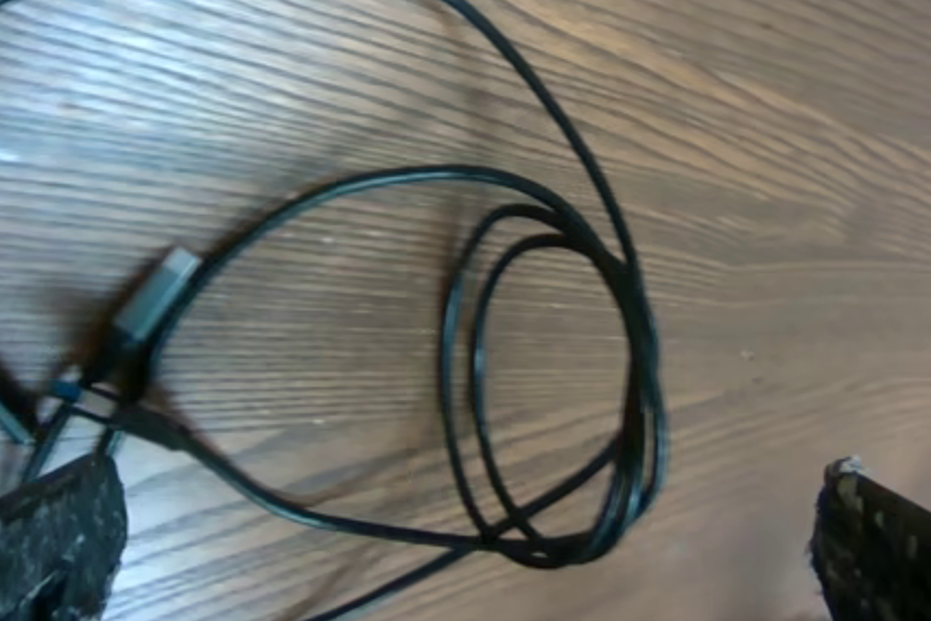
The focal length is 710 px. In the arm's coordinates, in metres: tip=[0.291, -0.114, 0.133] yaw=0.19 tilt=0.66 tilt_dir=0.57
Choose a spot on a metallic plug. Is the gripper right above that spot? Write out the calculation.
Metallic plug: at (154, 300)
Spot straight below the gripper: (189, 272)
Gap right in the picture ≈ -0.010 m
Gap up in the picture ≈ -0.006 m
Picture right, in the arm's axes = (cos(yaw), sin(yaw)) = (cos(0.19), sin(0.19)) = (0.982, 0.189)
Picture up, in the arm's axes = (-sin(yaw), cos(yaw)) = (-0.189, 0.982)
Move = gap right × picture right + gap up × picture up = -0.010 × (0.982, 0.189) + (-0.006) × (-0.189, 0.982) = (-0.009, -0.008) m
New position = tip + move = (0.291, -0.114) + (-0.009, -0.008) = (0.282, -0.122) m
Distance to move = √((-0.009)² + (-0.008)²) = 0.012 m
Lined up (within 0.02 m)? 0.012 < 0.02, so yes
